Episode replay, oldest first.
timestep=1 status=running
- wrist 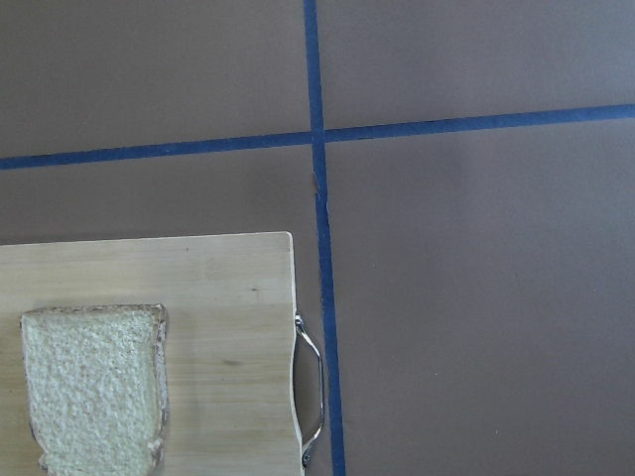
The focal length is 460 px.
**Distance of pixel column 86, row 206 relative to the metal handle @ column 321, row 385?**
242 millimeters

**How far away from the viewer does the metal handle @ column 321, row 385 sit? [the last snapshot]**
361 millimeters

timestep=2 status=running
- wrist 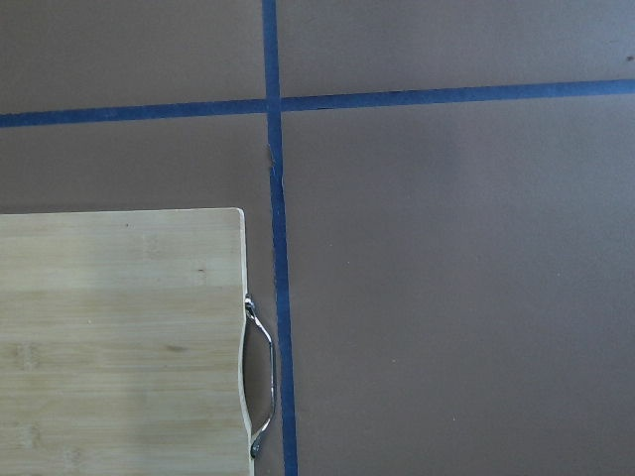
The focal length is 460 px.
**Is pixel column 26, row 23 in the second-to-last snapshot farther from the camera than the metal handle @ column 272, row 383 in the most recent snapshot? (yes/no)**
yes

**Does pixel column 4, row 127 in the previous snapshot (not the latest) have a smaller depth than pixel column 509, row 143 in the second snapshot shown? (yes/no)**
no

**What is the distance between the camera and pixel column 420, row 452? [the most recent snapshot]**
339 millimeters

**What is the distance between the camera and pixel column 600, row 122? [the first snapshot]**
353 millimeters

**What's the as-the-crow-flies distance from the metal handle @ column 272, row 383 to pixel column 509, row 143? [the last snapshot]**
248 millimeters

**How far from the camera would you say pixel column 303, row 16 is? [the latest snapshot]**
337 millimeters

